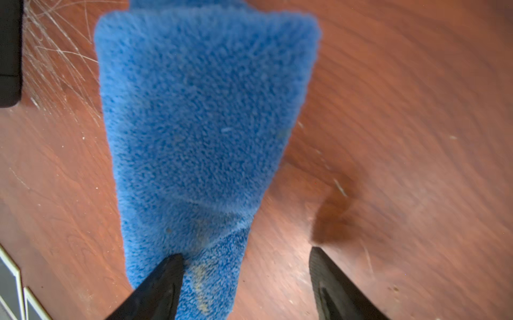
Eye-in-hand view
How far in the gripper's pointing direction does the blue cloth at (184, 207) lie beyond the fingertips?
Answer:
0.6 in
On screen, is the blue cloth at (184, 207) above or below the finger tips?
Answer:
above
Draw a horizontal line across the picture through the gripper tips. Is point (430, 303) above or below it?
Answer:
below
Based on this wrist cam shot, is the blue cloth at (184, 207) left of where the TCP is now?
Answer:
yes
